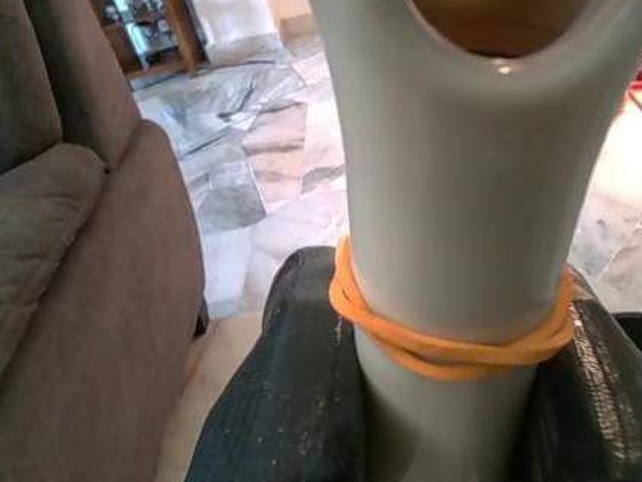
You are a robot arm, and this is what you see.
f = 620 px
### Out of point (577, 134) and point (145, 278), which is closer in?
point (577, 134)

### how far away is point (406, 446) from the camera in this shot
Answer in centimetres. A rough figure will do. Say it as you would aloud.
seven centimetres

### Point (406, 446) and point (124, 109): distance? Answer in centimetres. A rough figure will do. Say it as you would aloud.
one hundred four centimetres

### Depth comparison between point (124, 109) and point (35, 208): which is farther?
point (124, 109)

### what depth is point (25, 60) at
Answer in centimetres. A rough figure will do. Say it as you would aloud.
ninety centimetres

### How far does the camera sit from point (503, 84)? Answer in centimetres. A rough figure will do. Say it as you would aloud.
six centimetres

